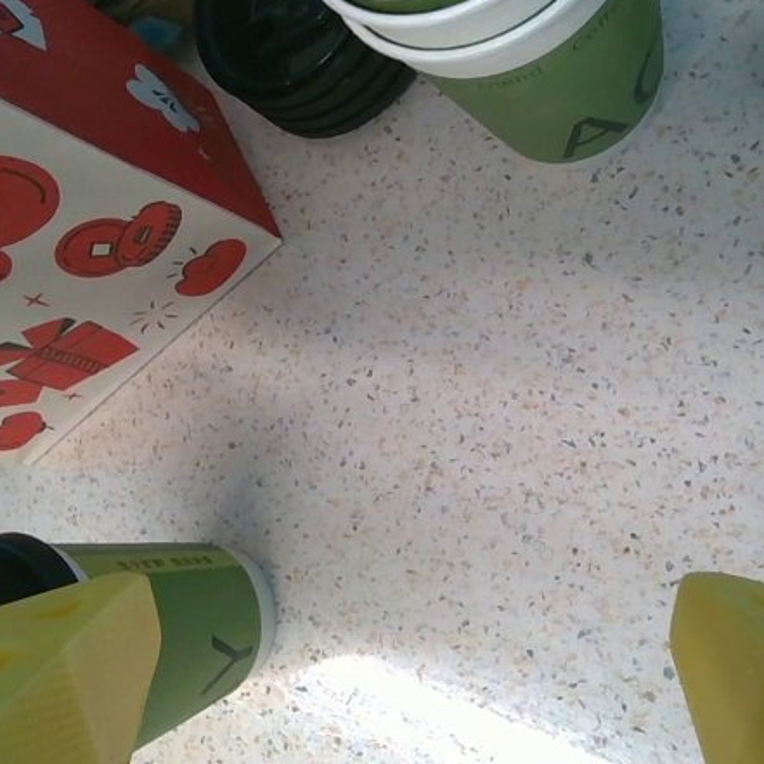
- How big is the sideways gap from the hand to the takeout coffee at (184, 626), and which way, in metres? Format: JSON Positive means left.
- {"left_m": 0.080}
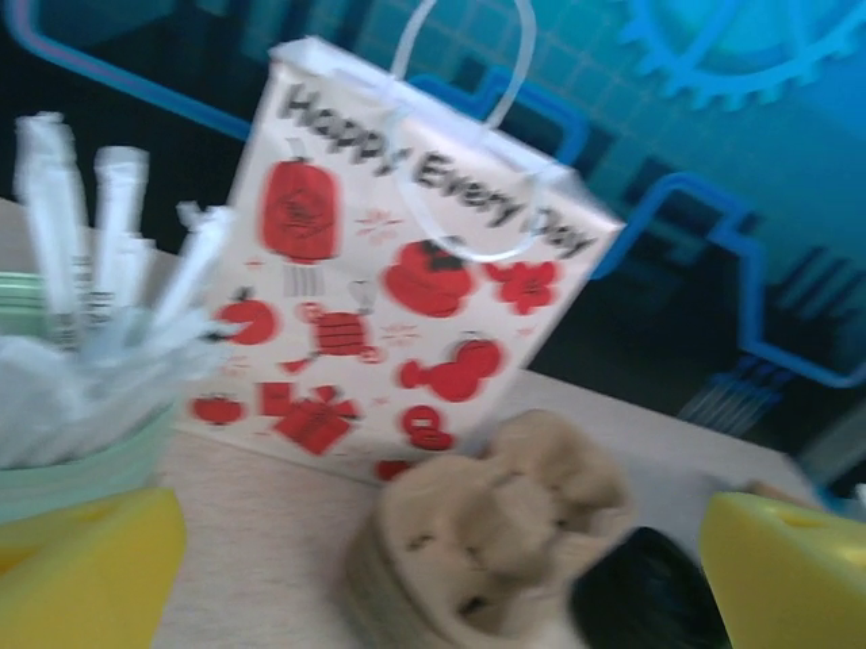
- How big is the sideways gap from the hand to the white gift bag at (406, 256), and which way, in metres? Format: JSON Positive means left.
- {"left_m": 0.021}
